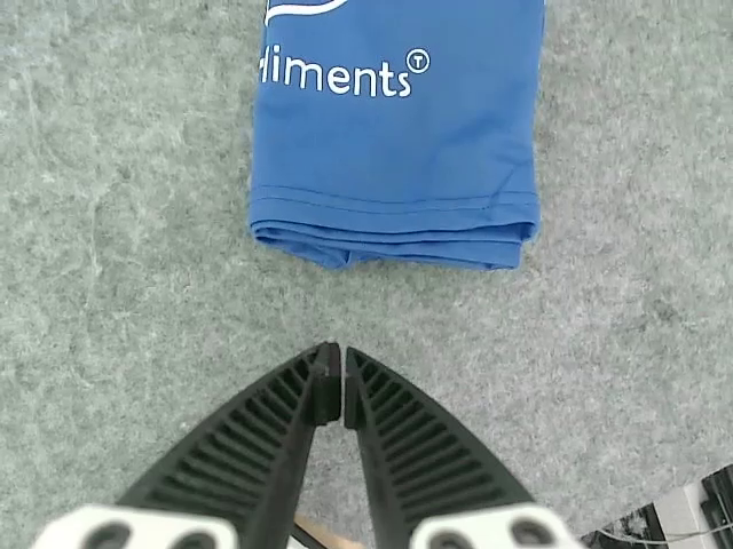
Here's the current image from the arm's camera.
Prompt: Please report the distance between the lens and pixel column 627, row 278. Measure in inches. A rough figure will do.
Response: 12 in.

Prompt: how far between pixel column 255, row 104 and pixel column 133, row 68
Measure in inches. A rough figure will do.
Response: It comes to 3 in.

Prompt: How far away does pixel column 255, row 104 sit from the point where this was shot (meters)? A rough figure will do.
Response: Its depth is about 0.25 m.

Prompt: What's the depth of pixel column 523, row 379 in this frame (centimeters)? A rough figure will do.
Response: About 29 cm from the camera.

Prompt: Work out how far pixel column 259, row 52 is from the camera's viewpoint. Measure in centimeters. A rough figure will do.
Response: The camera is 27 cm from pixel column 259, row 52.

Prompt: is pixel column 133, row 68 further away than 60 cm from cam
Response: no

